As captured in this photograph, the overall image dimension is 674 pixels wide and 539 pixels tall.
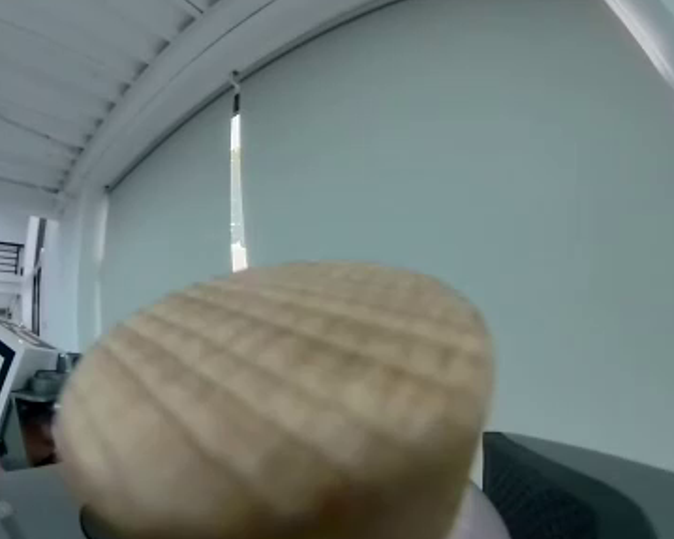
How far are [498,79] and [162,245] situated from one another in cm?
183.8

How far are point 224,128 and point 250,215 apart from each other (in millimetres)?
607

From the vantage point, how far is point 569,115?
26.01 inches

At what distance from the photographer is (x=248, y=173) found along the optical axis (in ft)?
4.257

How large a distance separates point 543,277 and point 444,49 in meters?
0.897

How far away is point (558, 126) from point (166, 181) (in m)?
2.019

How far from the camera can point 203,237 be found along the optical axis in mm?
1382

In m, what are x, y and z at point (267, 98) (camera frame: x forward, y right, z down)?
(1.324, -0.354, -0.865)

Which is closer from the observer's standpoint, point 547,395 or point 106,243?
point 547,395

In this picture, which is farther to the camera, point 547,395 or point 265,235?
point 265,235

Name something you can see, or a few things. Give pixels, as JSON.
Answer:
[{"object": "round wooden lid", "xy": [282, 427]}]

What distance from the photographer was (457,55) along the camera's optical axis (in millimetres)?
867

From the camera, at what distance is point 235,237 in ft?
4.156

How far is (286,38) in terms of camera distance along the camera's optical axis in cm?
126.2

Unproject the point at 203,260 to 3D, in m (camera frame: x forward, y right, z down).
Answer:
(1.359, -0.667, -0.054)

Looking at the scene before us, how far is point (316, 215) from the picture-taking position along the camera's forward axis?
106.4cm

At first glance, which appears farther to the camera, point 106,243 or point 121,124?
point 106,243

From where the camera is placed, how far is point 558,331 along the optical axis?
620 mm
